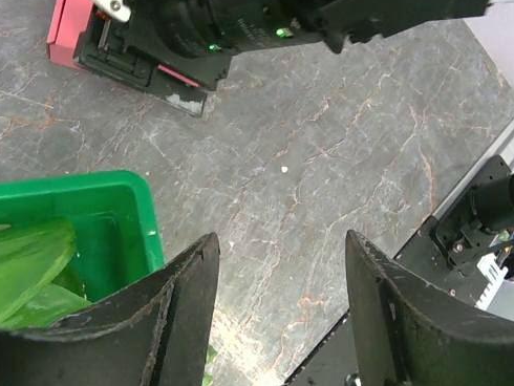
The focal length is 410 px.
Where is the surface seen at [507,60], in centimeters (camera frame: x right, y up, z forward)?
(42.8, 22.7, 66.6)

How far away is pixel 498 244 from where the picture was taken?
508 millimetres

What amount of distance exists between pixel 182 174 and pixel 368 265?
28.9cm

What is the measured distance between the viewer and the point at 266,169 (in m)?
0.414

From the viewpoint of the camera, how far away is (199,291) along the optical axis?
0.116 meters

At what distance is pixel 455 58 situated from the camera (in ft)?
1.979

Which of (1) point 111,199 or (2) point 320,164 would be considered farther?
(2) point 320,164

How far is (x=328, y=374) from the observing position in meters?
0.374

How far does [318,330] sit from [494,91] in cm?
49.1

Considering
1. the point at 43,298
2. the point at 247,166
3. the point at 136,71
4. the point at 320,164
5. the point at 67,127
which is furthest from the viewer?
the point at 320,164

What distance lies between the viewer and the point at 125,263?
0.328 meters

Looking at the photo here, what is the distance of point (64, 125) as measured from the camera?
1.147 ft

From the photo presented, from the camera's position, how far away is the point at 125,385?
65 millimetres

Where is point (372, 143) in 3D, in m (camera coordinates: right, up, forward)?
(0.137, 0.059, 0.481)

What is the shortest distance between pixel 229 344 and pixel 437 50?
0.507m

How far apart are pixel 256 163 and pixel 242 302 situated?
5.31 inches

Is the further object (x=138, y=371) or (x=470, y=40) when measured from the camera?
(x=470, y=40)
